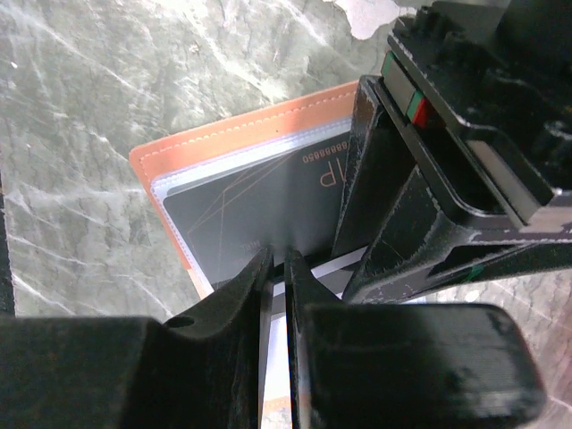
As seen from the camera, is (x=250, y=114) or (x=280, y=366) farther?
(x=280, y=366)

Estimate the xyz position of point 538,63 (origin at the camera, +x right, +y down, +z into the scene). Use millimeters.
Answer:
(53, -32, 75)

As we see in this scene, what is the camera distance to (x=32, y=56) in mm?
124

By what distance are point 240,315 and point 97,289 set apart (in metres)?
0.119

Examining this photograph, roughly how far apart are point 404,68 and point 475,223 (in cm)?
4.9

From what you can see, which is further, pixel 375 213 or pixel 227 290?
pixel 375 213

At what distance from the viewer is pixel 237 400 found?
0.065 metres

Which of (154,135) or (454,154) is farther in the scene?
(154,135)

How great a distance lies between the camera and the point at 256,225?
14.6cm

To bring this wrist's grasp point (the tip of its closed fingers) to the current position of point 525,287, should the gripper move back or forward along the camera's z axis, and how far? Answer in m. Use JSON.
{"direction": "forward", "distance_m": 0.034}

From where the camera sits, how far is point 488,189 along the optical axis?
0.239 ft

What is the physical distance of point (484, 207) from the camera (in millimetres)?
69

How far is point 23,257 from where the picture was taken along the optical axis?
0.155 meters

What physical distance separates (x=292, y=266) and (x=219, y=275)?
1.99 inches

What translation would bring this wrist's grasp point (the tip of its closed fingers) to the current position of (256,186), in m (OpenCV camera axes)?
(-0.011, -0.027, -0.012)

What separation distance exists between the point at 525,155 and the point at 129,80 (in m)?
0.129

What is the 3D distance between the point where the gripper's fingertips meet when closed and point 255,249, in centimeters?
1.3

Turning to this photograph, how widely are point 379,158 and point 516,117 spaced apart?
0.051 metres

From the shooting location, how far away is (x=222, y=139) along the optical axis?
0.440 feet

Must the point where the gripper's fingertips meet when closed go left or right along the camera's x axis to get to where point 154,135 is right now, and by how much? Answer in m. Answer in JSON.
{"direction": "left", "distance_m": 0.052}

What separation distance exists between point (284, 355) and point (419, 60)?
15.4cm

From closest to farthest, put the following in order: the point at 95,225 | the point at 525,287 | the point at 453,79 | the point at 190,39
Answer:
the point at 453,79 → the point at 190,39 → the point at 95,225 → the point at 525,287

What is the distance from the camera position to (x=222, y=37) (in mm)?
127

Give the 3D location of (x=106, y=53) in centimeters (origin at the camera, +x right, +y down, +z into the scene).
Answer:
(-6.7, -5.7, 12.6)

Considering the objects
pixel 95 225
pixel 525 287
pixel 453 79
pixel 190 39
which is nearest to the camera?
pixel 453 79

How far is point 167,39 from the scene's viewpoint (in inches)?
4.94

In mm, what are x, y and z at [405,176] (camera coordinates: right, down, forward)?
(40, -13, 126)
